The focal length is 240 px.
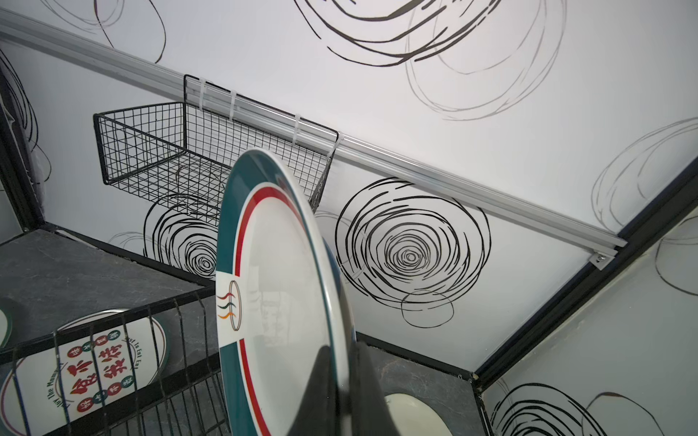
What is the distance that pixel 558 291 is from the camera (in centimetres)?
49.6

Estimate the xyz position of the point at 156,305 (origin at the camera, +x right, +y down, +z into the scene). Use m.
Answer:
(-0.208, 0.093, 0.274)

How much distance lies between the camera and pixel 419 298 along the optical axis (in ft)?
1.868

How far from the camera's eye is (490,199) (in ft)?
1.351

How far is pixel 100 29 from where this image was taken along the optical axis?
414 millimetres

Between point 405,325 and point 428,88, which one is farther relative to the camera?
point 405,325

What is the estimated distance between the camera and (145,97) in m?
0.455

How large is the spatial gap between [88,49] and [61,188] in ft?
1.246

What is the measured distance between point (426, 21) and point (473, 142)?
0.181m

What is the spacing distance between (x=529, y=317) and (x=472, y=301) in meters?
0.125

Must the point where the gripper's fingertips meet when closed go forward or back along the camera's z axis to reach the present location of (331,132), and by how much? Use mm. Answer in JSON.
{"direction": "forward", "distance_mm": 298}

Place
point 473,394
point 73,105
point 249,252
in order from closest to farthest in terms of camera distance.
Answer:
point 249,252 → point 73,105 → point 473,394

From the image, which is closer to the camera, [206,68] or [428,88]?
[428,88]

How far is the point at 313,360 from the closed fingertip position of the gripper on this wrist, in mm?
54

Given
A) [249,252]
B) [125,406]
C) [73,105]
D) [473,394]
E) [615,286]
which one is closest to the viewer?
[249,252]

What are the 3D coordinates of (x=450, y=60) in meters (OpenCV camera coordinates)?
(0.159, -0.213, 0.355)

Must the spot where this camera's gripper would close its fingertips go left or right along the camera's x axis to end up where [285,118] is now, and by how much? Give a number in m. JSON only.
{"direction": "left", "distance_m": 0.089}

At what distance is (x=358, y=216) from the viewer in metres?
0.503

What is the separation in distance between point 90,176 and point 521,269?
963mm

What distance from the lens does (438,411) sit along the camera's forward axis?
521 millimetres

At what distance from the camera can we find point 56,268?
520mm

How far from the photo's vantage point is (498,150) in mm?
400

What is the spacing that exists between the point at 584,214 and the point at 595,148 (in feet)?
0.370

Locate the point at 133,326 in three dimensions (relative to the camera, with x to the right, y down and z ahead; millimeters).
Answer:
(-399, 198, 468)

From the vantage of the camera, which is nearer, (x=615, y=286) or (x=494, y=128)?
(x=494, y=128)

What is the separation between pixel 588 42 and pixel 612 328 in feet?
1.411

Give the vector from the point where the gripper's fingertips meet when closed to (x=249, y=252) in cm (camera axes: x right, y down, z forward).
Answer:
(-7.2, -2.4, 10.1)
